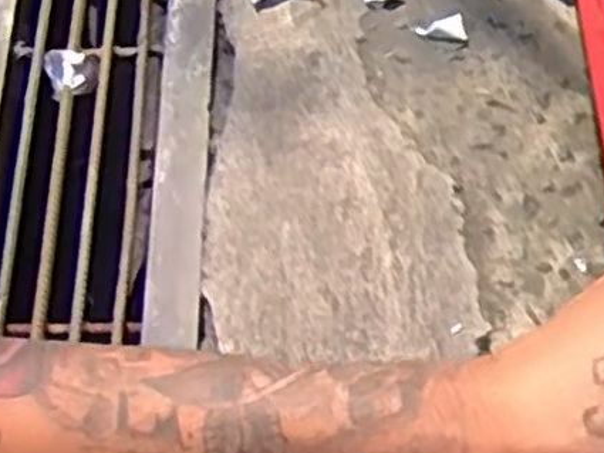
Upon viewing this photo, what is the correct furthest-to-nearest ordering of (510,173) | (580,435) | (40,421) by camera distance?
(510,173) → (40,421) → (580,435)

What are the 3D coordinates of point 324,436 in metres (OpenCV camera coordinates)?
(0.007, 0.065, 0.296)

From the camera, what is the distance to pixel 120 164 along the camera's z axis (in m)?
0.901

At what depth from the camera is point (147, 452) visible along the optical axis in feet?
1.004

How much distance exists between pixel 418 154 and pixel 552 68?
175 mm

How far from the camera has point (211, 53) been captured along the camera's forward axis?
92.4 cm

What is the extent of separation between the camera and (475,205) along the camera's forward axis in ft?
2.747

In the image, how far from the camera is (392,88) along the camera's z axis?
89.5 cm

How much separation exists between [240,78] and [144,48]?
4.56 inches

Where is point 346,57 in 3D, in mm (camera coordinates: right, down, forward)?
(42, -162, 907)

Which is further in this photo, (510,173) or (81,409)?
(510,173)

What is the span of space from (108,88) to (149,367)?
66.1 cm

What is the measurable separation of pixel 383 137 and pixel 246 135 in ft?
0.414

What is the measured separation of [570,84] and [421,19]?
0.521 feet

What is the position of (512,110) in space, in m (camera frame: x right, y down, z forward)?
(0.200, -0.111, 0.905)

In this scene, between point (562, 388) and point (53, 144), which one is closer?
point (562, 388)

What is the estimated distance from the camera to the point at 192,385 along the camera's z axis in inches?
12.30

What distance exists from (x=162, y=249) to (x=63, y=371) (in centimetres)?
51.1

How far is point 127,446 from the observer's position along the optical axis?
306mm

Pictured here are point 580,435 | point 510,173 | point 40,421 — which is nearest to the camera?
point 580,435

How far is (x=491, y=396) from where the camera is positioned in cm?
28.7

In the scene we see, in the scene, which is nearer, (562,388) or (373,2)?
(562,388)

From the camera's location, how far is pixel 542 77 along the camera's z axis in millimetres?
924
